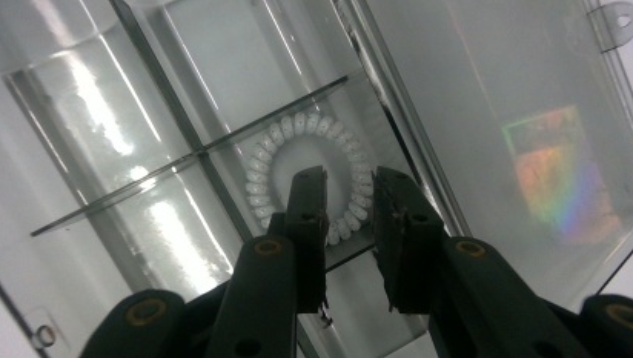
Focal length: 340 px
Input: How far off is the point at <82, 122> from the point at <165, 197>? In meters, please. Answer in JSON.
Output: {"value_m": 0.043}
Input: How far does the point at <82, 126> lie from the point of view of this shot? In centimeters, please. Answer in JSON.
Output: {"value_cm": 13.0}
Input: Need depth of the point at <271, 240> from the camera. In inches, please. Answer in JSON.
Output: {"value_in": 2.9}
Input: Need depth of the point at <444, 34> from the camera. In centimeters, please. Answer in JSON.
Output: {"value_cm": 14.7}
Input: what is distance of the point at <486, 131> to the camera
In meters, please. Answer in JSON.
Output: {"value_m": 0.153}
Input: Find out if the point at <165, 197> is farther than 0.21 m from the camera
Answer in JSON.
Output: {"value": false}
